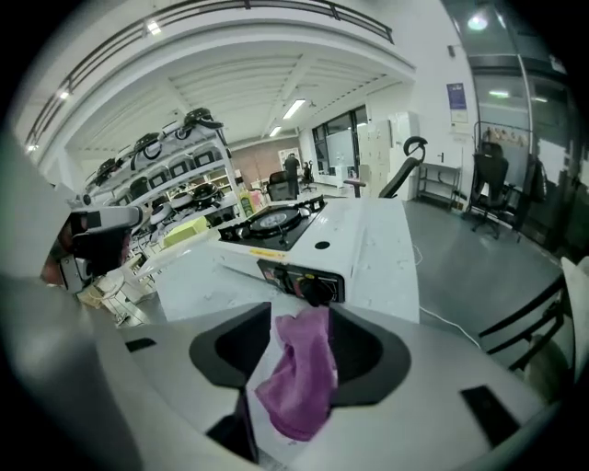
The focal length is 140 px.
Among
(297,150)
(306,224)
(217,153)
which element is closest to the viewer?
(306,224)

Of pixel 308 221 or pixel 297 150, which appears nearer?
pixel 308 221

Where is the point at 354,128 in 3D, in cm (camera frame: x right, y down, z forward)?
(169.4, -329.1, 339.7)

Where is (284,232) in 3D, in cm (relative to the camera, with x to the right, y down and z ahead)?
(-2.7, -0.9, 27.2)

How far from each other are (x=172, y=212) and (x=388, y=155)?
3.722 metres

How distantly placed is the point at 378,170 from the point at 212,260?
3400 millimetres

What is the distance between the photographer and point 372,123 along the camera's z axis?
224.4cm

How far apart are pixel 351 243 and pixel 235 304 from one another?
23.6 cm

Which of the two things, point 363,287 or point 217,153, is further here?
point 217,153

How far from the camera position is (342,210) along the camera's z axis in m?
0.306

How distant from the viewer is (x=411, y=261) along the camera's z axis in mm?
222

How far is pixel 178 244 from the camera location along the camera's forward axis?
1.785 m

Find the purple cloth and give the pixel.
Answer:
(299, 377)

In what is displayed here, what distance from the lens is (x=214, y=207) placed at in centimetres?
132.3

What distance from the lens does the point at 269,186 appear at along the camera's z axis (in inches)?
83.60

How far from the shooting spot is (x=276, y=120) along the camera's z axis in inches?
140.50

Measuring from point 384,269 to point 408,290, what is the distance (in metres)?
0.059

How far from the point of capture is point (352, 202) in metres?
0.339
